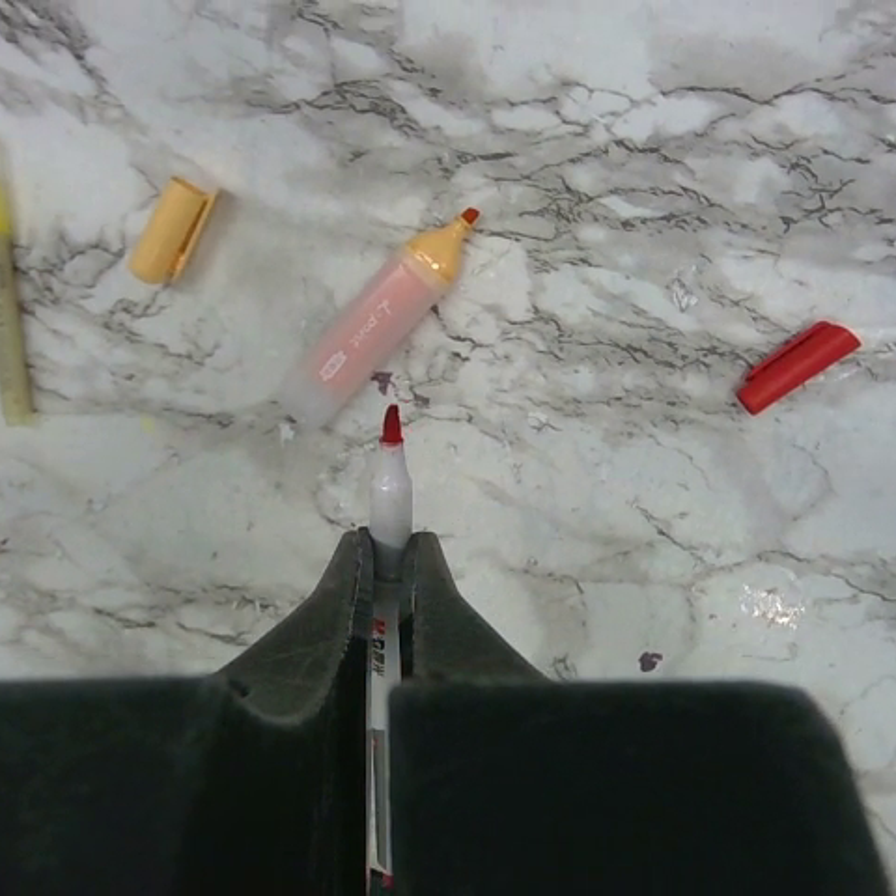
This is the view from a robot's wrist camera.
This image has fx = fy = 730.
Question: To stack the yellow cap at pixel (168, 241) on top of the red pen cap at pixel (824, 344), which way across the picture must the yellow cap at pixel (168, 241) be moved, left or right?
Answer: right

Question: After a horizontal flip of the image, would the yellow cap at pixel (168, 241) sit on the left side of the red pen cap at pixel (824, 344)?
Answer: no

